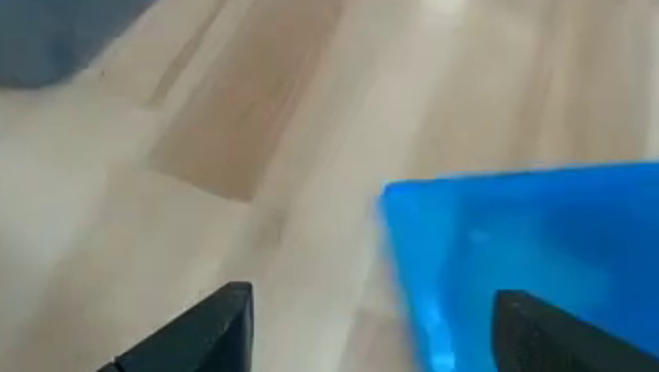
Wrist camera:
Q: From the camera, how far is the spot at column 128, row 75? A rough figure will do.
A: Approximately 23cm.
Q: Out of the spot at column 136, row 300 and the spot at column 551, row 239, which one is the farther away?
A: The spot at column 551, row 239.
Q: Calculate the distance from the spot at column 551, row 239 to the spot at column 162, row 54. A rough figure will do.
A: Approximately 16cm.
